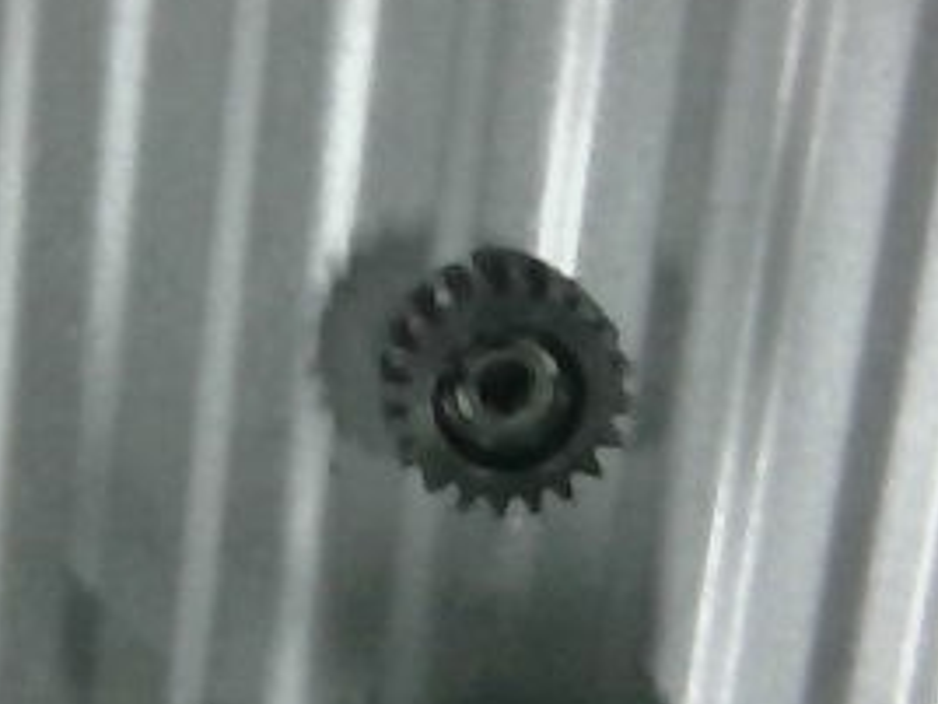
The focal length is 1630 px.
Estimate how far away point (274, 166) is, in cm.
14.6
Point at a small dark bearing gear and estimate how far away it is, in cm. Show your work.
Position in the image: (498, 362)
Endpoints: (410, 464), (596, 305)
Apparent size = √((596 - 410)² + (464 - 305)²) = 245 px
Physical size ≈ 2.1 cm
Distance = focal length · physical size / apparent size = 1630 · 2.1 / 245 = 14.0 cm
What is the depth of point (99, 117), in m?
0.145
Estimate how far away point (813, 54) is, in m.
0.144
